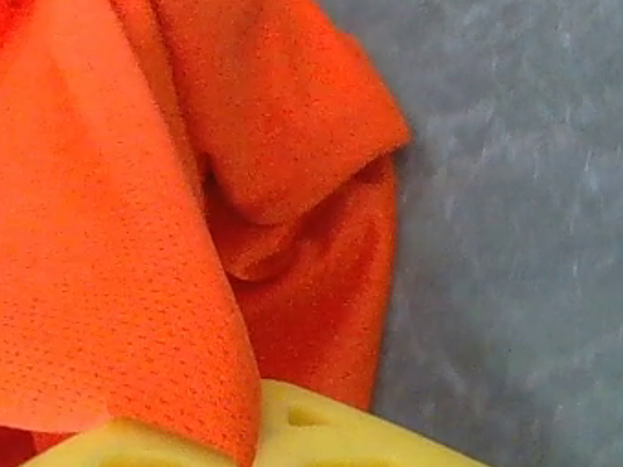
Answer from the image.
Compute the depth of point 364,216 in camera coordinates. It's about 21.6cm away.
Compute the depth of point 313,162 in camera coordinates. It's about 20.4cm away.
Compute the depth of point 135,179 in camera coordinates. It's about 11.3cm away.
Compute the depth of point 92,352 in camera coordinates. It's about 9.3cm away.
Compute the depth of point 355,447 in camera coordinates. It's about 7.6cm away.
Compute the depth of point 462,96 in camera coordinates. It's about 22.6cm away.
